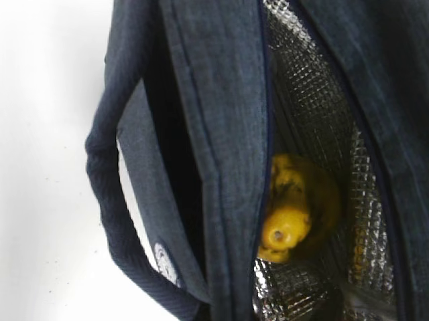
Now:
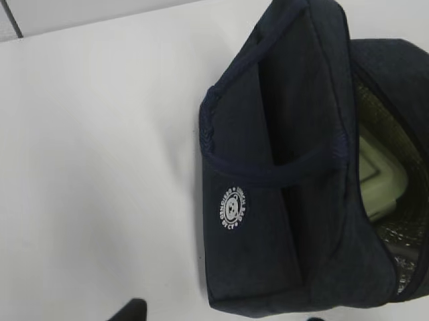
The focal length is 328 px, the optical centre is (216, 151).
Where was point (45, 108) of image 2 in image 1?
out of view
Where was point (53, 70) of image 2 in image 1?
out of view
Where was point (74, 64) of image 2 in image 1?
out of view
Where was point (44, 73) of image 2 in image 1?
out of view
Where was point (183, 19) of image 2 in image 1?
out of view
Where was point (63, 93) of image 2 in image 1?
out of view
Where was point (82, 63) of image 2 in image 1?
out of view
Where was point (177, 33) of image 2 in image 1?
out of view
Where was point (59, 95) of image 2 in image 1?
out of view
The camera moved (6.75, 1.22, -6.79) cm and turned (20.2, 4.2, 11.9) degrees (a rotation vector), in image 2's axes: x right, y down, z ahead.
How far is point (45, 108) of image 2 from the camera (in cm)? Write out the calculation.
Match in image 1: out of view, so can't triangulate
Depth ≈ 23.4 cm
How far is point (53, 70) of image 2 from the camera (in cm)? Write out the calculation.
Match in image 1: out of view, so can't triangulate
Depth ≈ 24.5 cm
